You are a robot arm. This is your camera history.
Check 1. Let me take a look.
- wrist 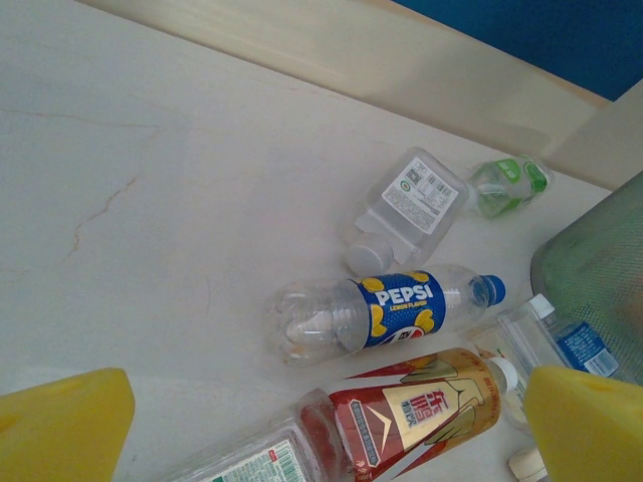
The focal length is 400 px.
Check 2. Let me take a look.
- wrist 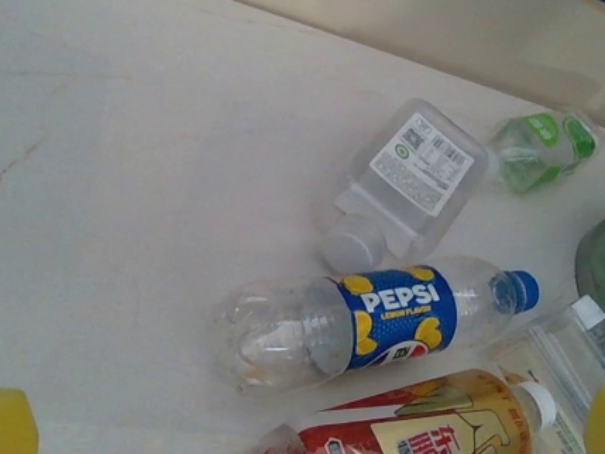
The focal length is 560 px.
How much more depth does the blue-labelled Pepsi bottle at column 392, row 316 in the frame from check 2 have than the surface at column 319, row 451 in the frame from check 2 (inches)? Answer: 2.5 inches
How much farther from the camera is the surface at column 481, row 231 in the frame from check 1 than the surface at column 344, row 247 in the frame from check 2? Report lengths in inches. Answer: 4.8 inches
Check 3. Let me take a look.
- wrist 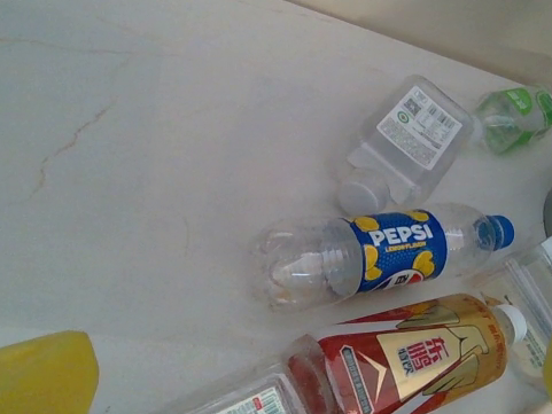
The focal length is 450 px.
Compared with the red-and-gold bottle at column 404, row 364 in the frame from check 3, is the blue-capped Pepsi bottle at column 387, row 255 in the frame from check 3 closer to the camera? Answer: nope
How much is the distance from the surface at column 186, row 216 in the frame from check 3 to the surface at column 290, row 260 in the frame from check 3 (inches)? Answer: 3.7 inches
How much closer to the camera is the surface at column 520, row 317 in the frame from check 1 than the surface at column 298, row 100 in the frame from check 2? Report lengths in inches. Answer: 4.5 inches
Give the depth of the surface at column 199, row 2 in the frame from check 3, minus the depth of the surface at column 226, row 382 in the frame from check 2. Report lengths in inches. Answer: 5.5 inches
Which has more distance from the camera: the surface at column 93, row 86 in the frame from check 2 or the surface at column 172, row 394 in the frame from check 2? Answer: the surface at column 93, row 86 in the frame from check 2
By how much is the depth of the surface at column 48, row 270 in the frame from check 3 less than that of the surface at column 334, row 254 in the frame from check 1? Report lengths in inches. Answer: 3.3 inches
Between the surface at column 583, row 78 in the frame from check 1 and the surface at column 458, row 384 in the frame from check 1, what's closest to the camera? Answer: the surface at column 458, row 384 in the frame from check 1
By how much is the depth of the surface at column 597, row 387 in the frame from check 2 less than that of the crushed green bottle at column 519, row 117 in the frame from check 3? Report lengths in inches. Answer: 3.9 inches
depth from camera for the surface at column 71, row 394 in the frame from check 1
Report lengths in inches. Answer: 3.0 inches
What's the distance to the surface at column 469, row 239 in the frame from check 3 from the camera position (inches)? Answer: 13.7 inches
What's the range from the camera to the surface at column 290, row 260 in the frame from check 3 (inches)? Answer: 11.5 inches
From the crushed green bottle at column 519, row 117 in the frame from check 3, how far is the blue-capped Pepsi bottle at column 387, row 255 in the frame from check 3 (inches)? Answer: 10.6 inches
